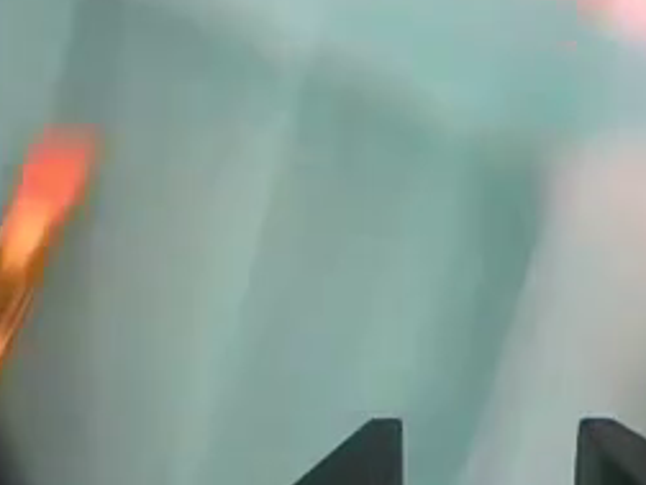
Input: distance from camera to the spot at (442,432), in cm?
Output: 20.7 cm.
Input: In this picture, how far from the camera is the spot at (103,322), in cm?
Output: 17.4 cm.
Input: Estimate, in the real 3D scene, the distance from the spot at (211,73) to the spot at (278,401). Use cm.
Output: 7.3 cm.
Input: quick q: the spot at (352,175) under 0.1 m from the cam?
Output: No.
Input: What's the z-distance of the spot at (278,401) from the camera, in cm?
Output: 18.9 cm.
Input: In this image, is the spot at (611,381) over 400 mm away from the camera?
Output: No.
